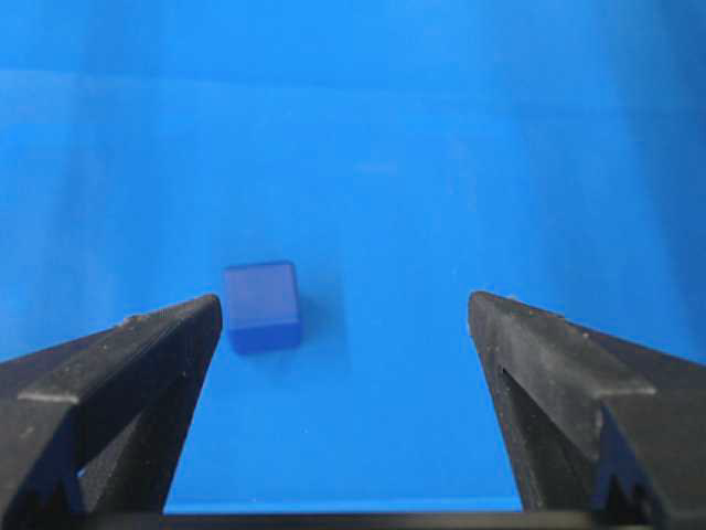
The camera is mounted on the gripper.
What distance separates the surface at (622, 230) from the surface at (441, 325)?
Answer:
~5.7 in
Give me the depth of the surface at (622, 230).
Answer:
~18.7 in
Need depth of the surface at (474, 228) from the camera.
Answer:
~18.4 in
